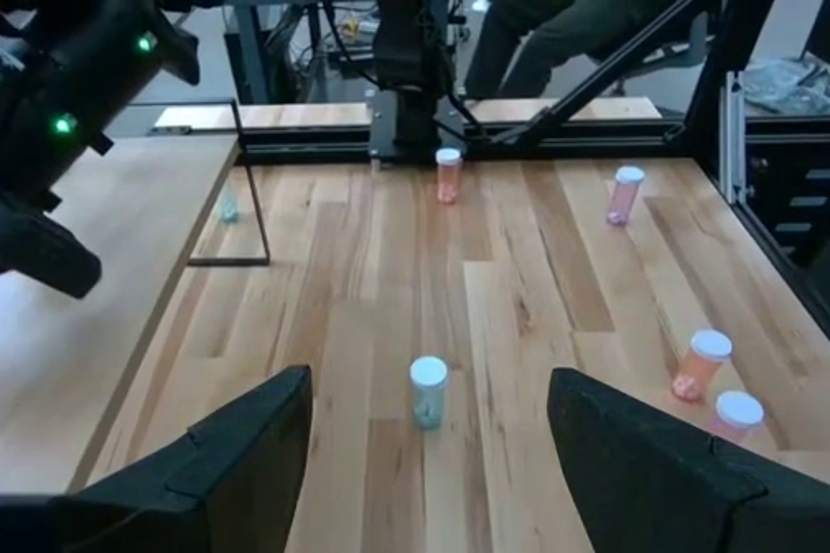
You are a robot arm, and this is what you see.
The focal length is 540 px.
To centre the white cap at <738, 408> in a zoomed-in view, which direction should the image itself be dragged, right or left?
left

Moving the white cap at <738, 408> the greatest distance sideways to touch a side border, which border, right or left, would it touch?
left

